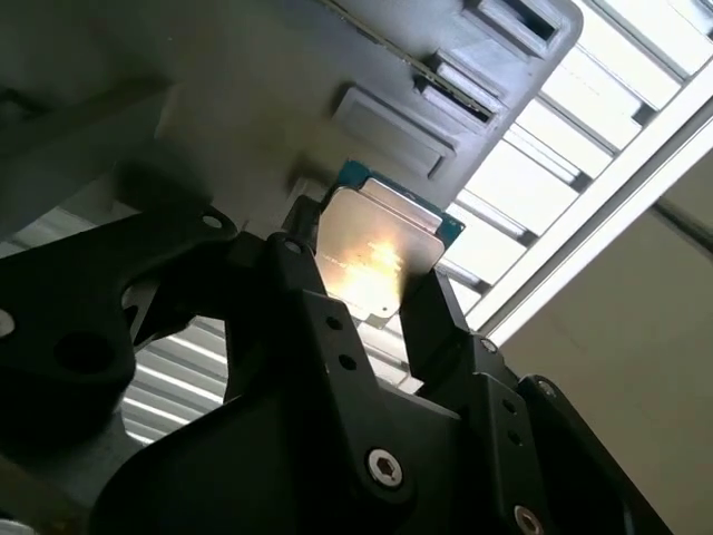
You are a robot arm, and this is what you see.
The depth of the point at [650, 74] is 201 mm.
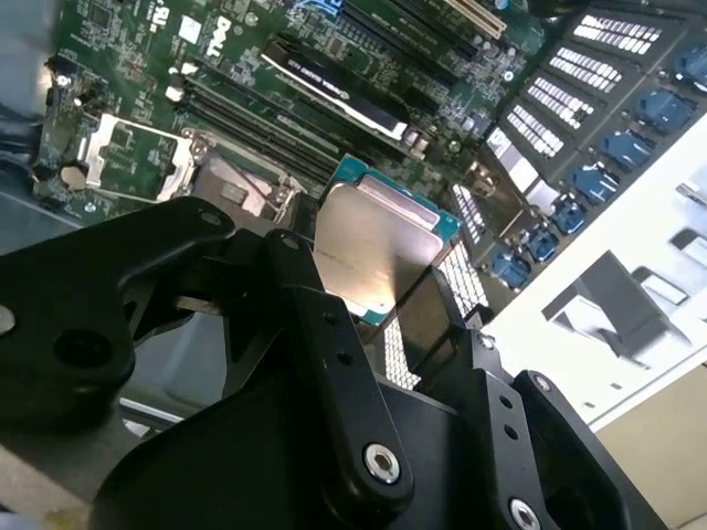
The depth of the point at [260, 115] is 313 mm.
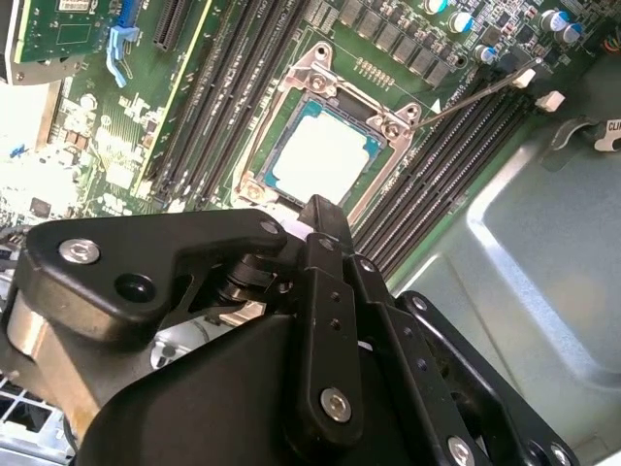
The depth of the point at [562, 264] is 160 mm.
